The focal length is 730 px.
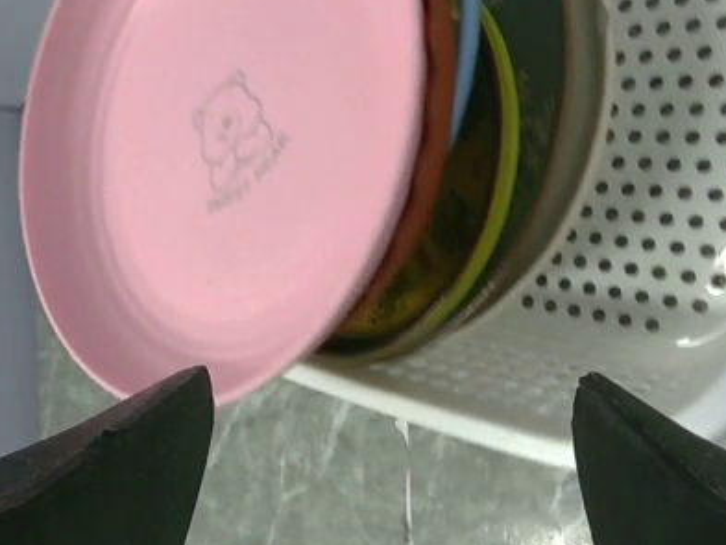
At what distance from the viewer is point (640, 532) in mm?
100

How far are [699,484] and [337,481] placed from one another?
360mm

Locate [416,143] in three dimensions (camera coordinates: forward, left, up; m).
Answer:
(0.198, -0.015, 0.035)

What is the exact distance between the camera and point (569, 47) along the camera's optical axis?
0.762 feet

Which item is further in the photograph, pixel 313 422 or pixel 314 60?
pixel 313 422

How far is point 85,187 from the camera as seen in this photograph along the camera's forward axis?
0.31 m

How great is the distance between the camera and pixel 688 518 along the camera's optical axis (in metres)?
0.08

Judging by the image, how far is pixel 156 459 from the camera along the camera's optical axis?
4.75 inches

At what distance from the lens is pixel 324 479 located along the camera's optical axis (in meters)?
0.43

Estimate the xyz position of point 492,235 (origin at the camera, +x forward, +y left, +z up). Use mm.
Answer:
(240, -43, 12)

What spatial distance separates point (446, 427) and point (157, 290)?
0.12 metres

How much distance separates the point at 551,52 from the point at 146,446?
183mm

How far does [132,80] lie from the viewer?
1.000 ft

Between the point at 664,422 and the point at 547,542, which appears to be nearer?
the point at 664,422

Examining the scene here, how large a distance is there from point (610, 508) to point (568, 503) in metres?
0.22

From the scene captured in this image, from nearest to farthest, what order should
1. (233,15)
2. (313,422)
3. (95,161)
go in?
(233,15), (95,161), (313,422)

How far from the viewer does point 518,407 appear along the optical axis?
25.0 centimetres

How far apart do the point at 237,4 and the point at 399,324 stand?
131 millimetres

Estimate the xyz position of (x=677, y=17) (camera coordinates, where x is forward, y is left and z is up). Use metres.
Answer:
(0.278, -0.123, 0.100)

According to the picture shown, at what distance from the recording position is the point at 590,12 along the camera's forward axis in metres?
0.24

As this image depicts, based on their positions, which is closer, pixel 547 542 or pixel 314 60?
pixel 314 60

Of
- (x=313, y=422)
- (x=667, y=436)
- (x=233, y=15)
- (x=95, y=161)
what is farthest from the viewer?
(x=313, y=422)

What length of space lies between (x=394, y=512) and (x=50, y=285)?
0.21m
